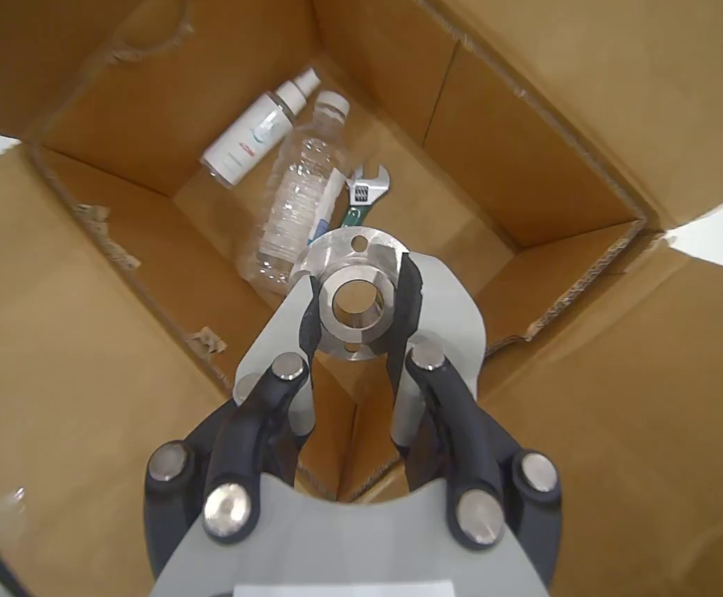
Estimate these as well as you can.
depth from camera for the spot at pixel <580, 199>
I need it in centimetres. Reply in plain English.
Along the camera's viewing axis, the spot at pixel <580, 199> is 19.3cm out.
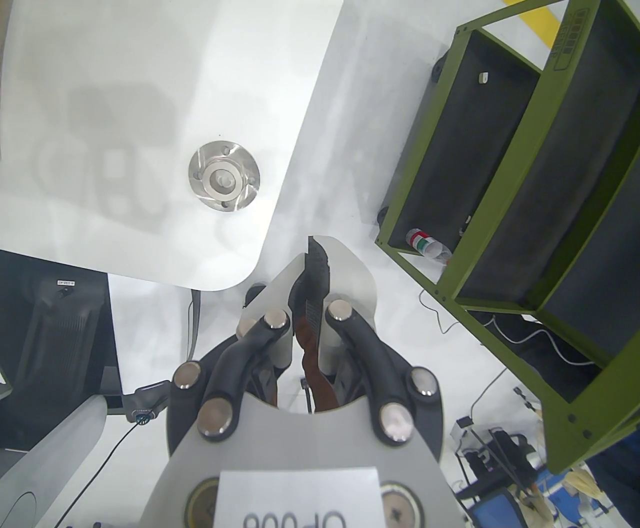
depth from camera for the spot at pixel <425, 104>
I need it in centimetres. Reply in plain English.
Along the camera's viewing axis, the spot at pixel <425, 104> is 77.0cm out.
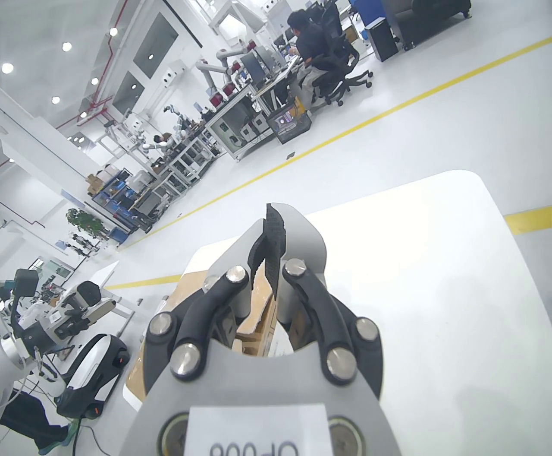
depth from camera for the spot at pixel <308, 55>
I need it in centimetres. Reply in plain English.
Along the camera's viewing axis, the spot at pixel <308, 55> is 243.8cm out.
